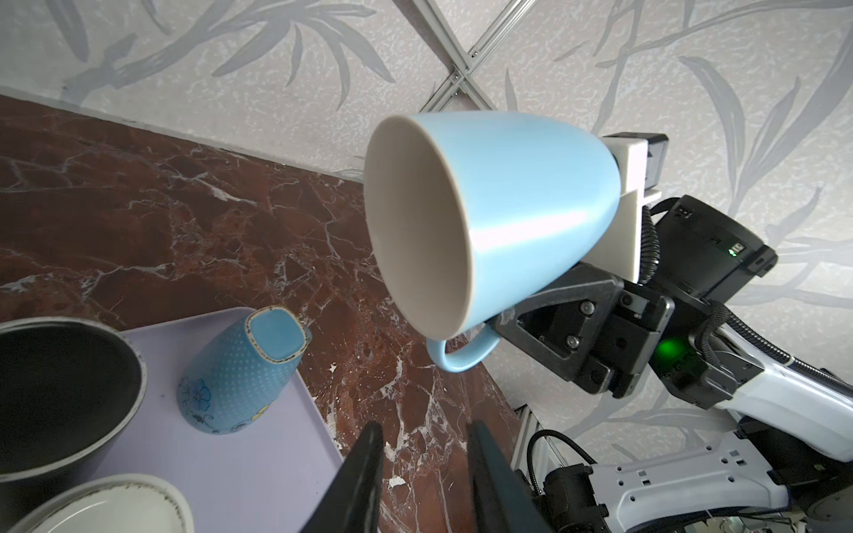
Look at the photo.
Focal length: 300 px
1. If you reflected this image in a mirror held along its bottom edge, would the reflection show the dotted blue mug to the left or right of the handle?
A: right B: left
B
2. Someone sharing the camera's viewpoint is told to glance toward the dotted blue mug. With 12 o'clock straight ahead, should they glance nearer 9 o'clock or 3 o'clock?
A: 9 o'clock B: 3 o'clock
A
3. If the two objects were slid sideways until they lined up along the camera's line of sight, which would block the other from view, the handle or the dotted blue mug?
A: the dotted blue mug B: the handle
B
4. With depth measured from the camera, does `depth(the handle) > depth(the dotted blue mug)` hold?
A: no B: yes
A
